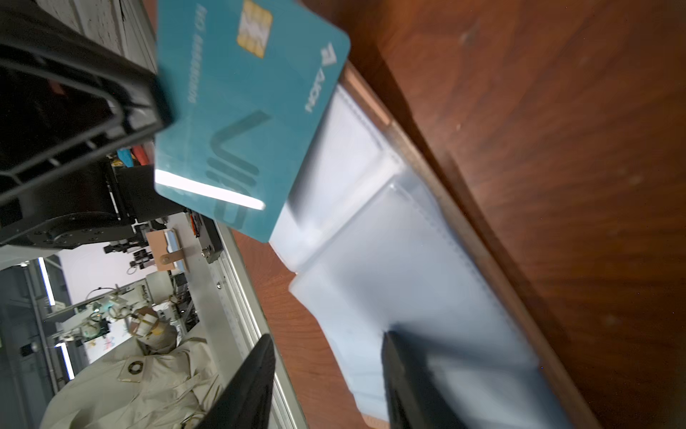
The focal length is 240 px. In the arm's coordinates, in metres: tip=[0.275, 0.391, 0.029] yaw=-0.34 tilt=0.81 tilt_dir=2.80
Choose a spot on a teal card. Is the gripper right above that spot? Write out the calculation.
Teal card: pixel (251, 60)
Going straight down, the gripper lands at: (366, 320)
Error right in the image ≈ -0.036 m
Error up in the image ≈ 0.093 m
Image right, in the arm's axes = (cos(yaw), sin(yaw)) = (cos(-0.34), sin(-0.34)) = (0.943, -0.333)
Image up, in the arm's axes = (-sin(yaw), cos(yaw)) = (0.333, 0.943)
Move = error right × image right + error up × image up = -0.036 × (0.943, -0.333) + 0.093 × (0.333, 0.943) = (-0.003, 0.100) m
New position = tip + move = (0.275, 0.391) + (-0.003, 0.100) = (0.272, 0.491) m
Length of the move = √((-0.003)² + 0.100²) = 0.100 m
Lined up (within 0.02 m)? 0.100 ≥ 0.02, so no
